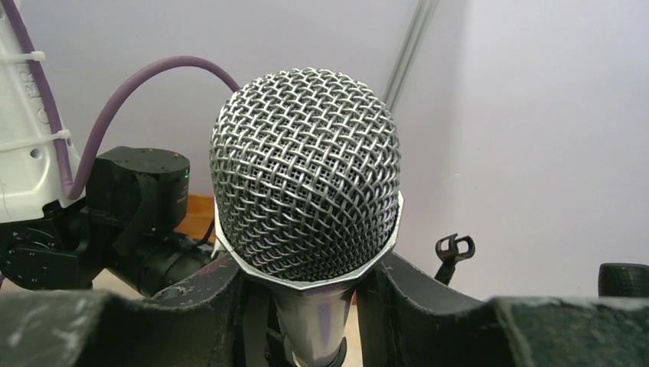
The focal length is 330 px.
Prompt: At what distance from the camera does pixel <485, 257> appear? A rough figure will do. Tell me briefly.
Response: Roughly 665 mm.

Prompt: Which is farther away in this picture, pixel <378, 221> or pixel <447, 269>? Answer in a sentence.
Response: Pixel <447, 269> is the more distant one.

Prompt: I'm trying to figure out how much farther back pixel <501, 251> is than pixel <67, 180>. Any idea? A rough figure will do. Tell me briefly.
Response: Roughly 386 mm farther from the camera.

